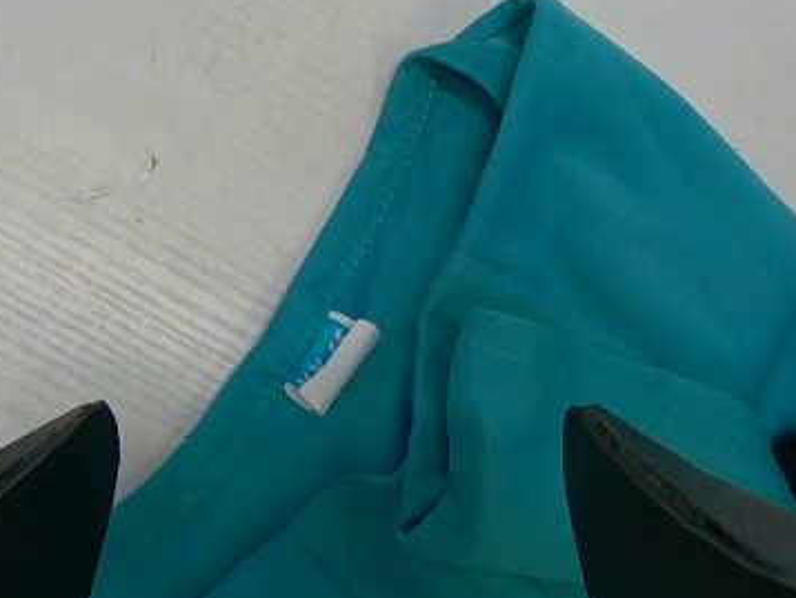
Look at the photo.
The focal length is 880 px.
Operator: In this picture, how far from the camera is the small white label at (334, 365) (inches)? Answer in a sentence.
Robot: The small white label at (334, 365) appears at a camera distance of 8.7 in.
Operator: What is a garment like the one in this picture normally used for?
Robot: Wearing on the body
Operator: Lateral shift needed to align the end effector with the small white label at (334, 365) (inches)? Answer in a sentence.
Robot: To be in line with the small white label at (334, 365), the fingertips should slide 0.2 in left.
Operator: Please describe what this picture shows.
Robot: A crumpled teal piece of clothing with a small curled tag lies on a pale wood-grain surface, with two dark gripper fingers at the lower edge.
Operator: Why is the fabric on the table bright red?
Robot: The fabric isn't red; it is teal.
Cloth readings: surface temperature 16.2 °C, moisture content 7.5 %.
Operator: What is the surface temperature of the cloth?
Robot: 16.2 °C
